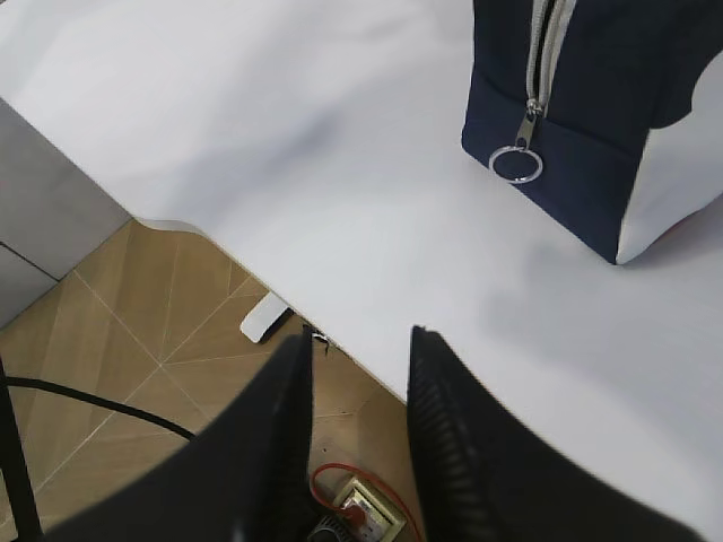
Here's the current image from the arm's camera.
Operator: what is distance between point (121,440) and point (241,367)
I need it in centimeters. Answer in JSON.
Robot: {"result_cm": 32}
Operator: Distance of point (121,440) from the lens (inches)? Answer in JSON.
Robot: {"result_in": 51}
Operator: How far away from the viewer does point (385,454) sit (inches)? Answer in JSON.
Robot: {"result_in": 44}
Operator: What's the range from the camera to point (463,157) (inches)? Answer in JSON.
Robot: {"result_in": 16}
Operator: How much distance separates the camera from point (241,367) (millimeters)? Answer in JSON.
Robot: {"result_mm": 1315}
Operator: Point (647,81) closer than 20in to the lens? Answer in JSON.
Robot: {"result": true}
